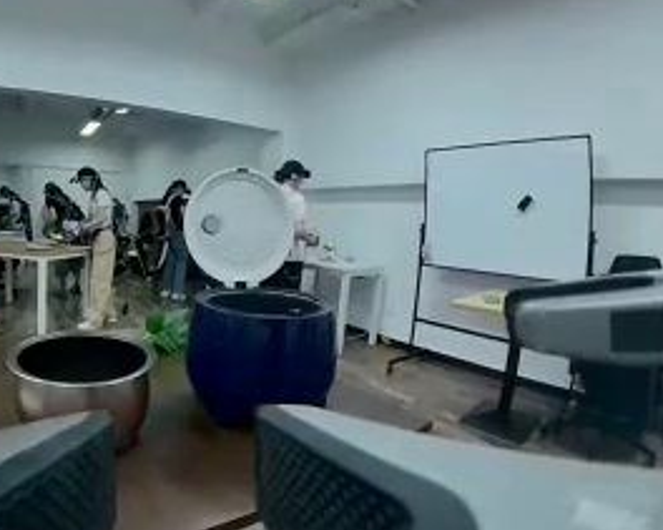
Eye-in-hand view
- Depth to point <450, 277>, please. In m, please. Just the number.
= 3.09
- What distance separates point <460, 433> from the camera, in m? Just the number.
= 2.22
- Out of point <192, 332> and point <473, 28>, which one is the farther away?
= point <473, 28>
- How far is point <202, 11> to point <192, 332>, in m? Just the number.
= 3.61
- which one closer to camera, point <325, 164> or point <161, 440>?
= point <161, 440>
